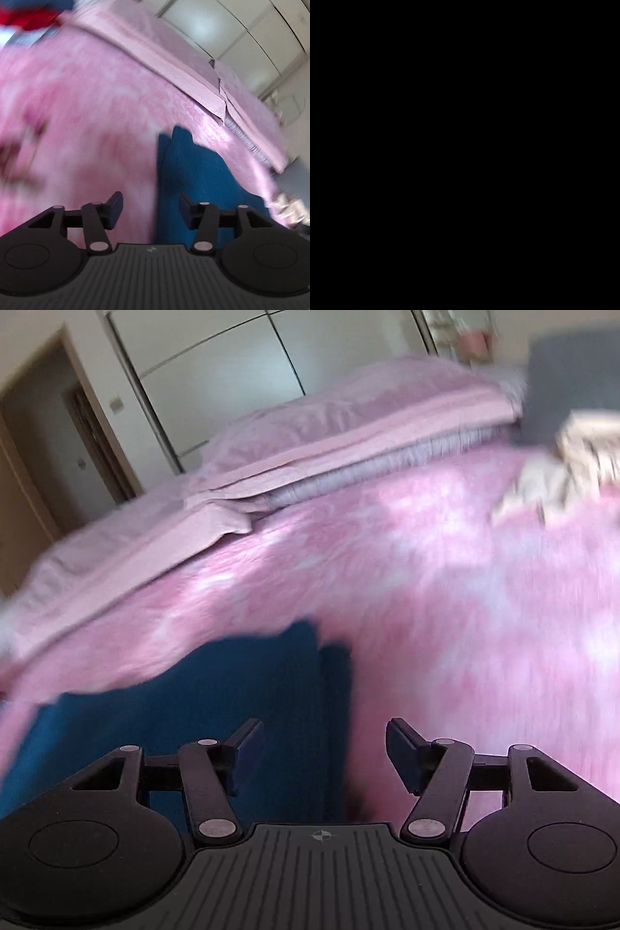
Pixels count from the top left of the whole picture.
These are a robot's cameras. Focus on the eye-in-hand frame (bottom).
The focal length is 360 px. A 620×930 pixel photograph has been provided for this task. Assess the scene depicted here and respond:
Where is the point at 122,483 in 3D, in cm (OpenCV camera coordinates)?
(-181.3, -133.8, 291.4)

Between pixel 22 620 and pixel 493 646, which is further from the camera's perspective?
pixel 22 620

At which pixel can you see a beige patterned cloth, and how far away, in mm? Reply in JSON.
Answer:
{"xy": [599, 448], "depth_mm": 304}

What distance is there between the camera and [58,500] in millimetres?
2560

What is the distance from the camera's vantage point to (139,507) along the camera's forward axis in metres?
0.728

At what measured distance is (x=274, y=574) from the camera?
0.483 metres

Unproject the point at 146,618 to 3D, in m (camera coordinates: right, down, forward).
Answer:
(-0.274, -0.005, 0.555)

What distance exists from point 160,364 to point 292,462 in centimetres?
177.2

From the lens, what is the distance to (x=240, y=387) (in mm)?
1759

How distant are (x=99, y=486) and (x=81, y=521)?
37.2 cm

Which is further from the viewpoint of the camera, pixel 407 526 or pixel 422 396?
pixel 422 396

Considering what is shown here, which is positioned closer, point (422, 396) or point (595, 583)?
point (595, 583)

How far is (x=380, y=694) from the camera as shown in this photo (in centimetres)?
23.3

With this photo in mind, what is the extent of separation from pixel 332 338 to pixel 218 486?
1697 mm

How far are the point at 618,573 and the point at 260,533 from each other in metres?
0.564

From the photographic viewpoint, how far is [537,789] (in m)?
0.068

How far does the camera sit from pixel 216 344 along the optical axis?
1.570 meters

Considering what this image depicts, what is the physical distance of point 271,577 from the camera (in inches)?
18.76
